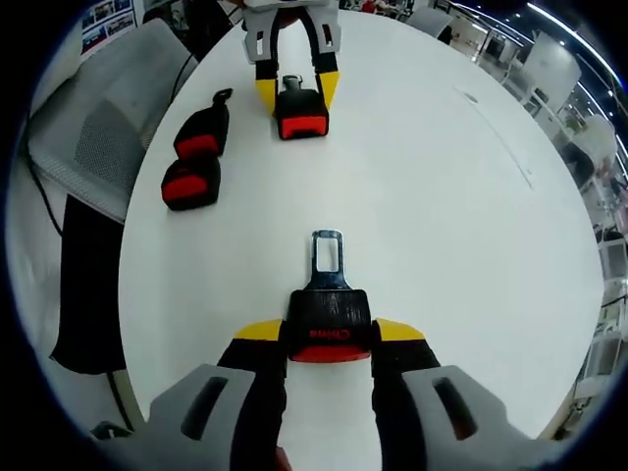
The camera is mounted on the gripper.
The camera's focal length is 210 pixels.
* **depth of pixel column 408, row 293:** 148 millimeters
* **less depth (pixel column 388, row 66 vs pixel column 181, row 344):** pixel column 181, row 344
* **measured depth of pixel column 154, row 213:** 156 millimeters
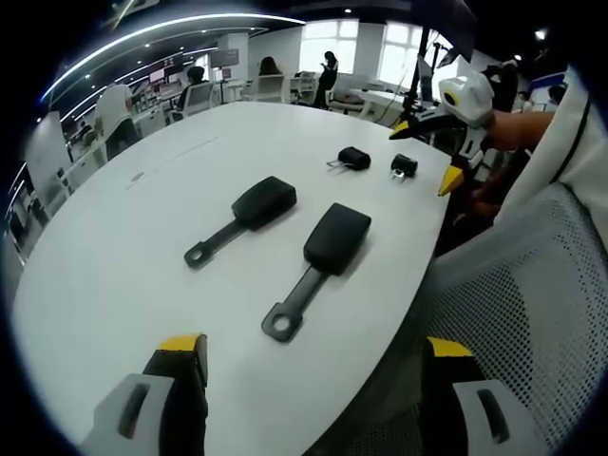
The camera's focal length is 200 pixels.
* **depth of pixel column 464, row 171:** 206 millimeters
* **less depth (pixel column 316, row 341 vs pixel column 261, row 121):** pixel column 316, row 341
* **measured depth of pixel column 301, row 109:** 647 millimeters
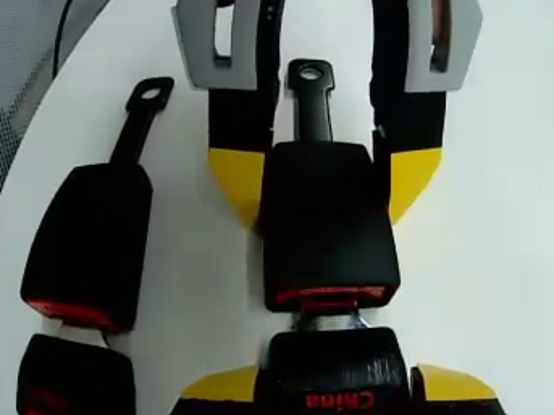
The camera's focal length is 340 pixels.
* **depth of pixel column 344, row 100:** 195 millimeters
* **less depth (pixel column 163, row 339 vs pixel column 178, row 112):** pixel column 163, row 339
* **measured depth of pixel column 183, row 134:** 190 millimeters
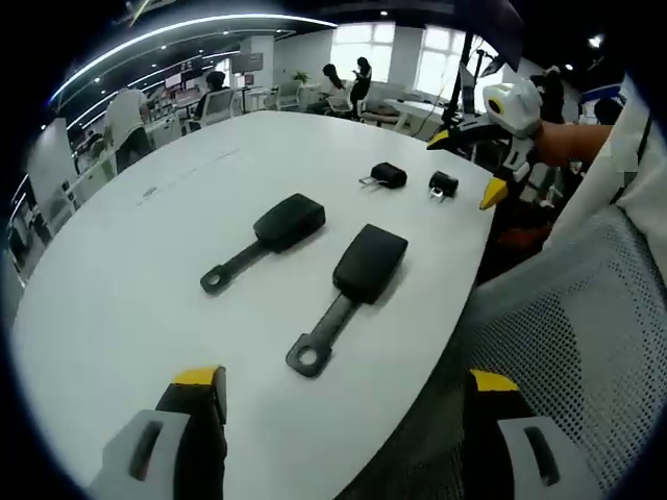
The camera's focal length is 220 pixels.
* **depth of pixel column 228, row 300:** 186 millimeters
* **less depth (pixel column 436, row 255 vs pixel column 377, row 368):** pixel column 377, row 368
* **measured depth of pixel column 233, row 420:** 119 millimeters
